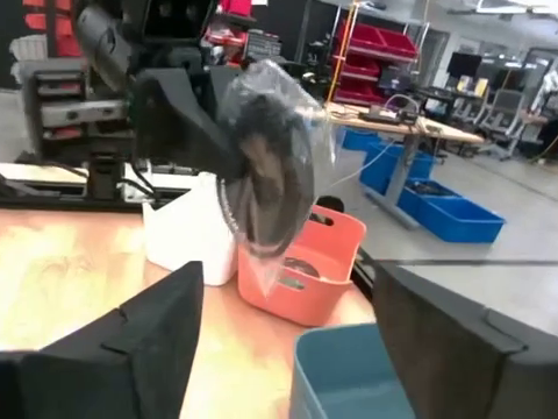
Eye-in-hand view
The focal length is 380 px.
between the point at (x=495, y=85) and the point at (x=186, y=199) which is further from camera Answer: the point at (x=495, y=85)
Please compare the point at (x=464, y=199) and the point at (x=263, y=249) and say which is nearer to the camera. Answer: the point at (x=263, y=249)
Is the point at (x=358, y=182) less than 4.9 metres away from where the picture was taken? Answer: yes
What distance is the point at (x=449, y=139) from the camera at? Answer: 2.72 metres
what is distance of the point at (x=351, y=355) to the camera Answer: 0.36 metres
What is the Euclidean distance between the point at (x=495, y=85) and the point at (x=358, y=182)? Answer: 2.98 metres
